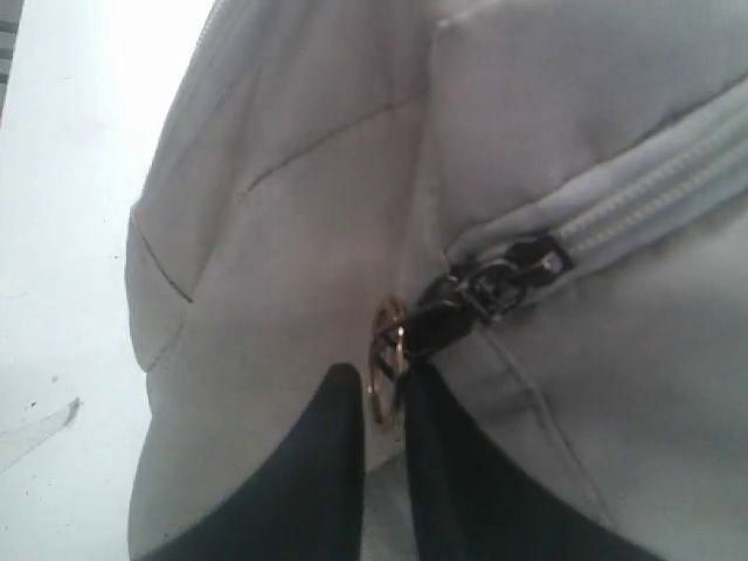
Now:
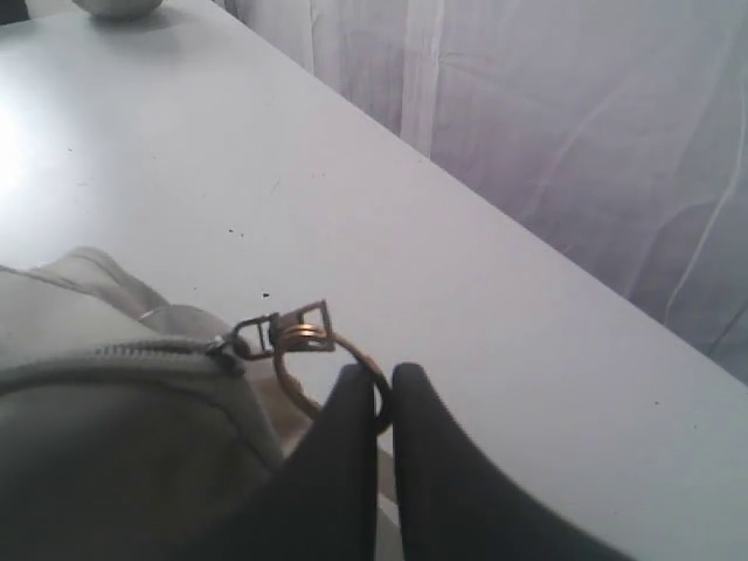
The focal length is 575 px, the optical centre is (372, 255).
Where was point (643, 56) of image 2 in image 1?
out of view
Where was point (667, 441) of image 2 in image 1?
out of view
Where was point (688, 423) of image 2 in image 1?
out of view
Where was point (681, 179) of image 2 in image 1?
out of view
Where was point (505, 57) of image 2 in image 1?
out of view
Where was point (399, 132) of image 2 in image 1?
out of view
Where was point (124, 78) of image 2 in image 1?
out of view
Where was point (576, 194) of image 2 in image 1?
out of view
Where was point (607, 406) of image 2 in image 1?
out of view
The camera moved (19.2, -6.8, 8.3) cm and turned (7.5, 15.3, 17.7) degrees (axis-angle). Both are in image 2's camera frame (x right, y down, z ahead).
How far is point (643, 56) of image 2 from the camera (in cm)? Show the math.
Match in image 1: out of view, so can't triangulate
Estimated depth: about 42.9 cm
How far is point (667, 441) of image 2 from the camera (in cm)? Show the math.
Match in image 1: out of view, so can't triangulate
Estimated depth: about 36.5 cm
